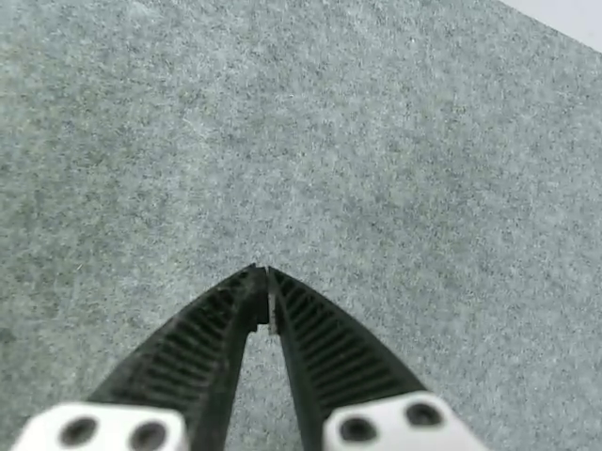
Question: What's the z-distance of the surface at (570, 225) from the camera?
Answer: Looking through the camera, the surface at (570, 225) is about 315 mm away.

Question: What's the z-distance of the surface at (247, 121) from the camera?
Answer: Looking through the camera, the surface at (247, 121) is about 259 mm away.

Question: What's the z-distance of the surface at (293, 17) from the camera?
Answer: Looking through the camera, the surface at (293, 17) is about 269 mm away.

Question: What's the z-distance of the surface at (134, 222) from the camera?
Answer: Looking through the camera, the surface at (134, 222) is about 242 mm away.

